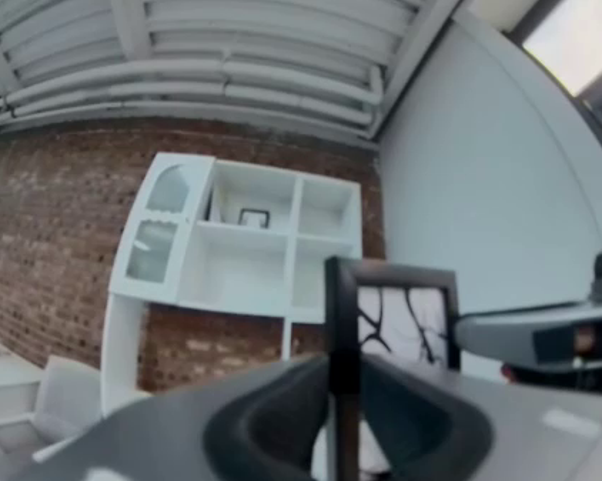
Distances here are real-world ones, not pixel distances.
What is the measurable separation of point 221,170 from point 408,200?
3.346 ft

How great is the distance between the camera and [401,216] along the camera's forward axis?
119.0 centimetres

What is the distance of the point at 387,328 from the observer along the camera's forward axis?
0.118 m

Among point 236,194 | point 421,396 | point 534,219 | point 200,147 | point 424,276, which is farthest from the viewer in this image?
point 200,147

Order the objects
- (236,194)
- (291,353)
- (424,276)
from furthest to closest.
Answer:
(236,194), (291,353), (424,276)

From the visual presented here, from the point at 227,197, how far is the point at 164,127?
885 mm

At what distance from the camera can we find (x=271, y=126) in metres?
1.540

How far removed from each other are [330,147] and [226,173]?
2.811ft

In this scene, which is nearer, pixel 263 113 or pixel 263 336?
pixel 263 336

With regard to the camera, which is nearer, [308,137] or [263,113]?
[263,113]

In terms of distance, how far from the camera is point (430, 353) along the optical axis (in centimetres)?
11.9

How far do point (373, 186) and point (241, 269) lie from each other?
41.56 inches

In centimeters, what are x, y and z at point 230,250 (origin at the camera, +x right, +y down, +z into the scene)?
(-35.7, 4.9, 108.6)

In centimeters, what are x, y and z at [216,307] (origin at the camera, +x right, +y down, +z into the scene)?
(-31.4, 24.1, 76.0)

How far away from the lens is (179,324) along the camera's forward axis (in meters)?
0.976

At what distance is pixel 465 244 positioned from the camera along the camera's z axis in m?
0.703

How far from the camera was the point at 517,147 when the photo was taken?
48.5cm

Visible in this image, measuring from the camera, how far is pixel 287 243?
976mm

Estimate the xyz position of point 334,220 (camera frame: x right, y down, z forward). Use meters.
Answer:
(0.191, -0.117, 1.227)

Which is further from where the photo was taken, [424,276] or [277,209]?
[277,209]

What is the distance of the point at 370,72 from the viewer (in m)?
1.288

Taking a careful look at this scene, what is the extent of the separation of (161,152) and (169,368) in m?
1.306

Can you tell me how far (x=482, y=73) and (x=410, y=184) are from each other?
0.702 meters
